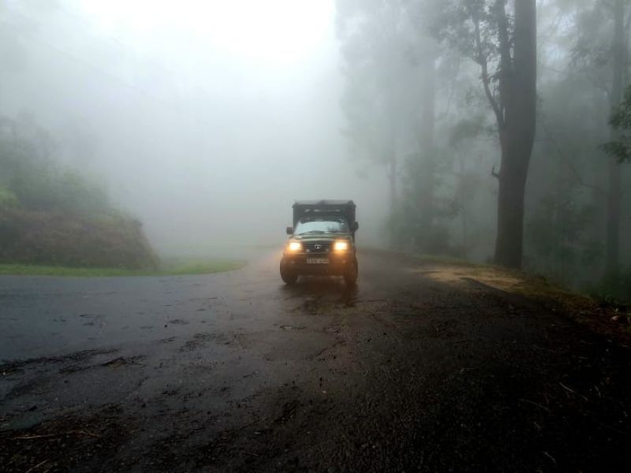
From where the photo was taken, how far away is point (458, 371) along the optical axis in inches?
150

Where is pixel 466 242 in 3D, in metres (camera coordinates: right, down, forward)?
(12.92, 0.51, 30.22)

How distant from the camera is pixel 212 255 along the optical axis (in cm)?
2188

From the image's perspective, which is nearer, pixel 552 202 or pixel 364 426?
pixel 364 426

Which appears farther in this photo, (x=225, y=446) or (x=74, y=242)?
(x=74, y=242)

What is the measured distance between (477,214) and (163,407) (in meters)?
37.1

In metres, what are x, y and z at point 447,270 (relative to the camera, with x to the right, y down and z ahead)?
(4.46, 1.16, 11.93)

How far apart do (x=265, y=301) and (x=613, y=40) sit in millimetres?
23980

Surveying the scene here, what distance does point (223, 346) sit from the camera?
4.73m

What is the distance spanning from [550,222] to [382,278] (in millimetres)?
16111

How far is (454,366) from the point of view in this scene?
3.95 m

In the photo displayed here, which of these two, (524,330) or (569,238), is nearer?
(524,330)

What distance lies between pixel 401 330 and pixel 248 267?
32.5ft

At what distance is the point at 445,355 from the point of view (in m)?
4.29

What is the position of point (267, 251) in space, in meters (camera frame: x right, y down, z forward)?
(-3.38, 1.03, 25.00)

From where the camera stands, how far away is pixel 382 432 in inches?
107

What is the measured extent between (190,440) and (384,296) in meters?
5.65

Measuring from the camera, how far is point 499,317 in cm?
586

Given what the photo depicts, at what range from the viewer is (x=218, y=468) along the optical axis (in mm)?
2309

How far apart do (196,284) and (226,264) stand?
5904 millimetres

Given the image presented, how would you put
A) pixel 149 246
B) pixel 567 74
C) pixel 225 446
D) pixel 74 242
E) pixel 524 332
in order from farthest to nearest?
pixel 567 74 > pixel 149 246 > pixel 74 242 > pixel 524 332 > pixel 225 446

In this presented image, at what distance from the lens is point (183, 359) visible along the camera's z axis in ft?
14.1

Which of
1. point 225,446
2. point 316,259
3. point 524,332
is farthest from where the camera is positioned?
point 316,259
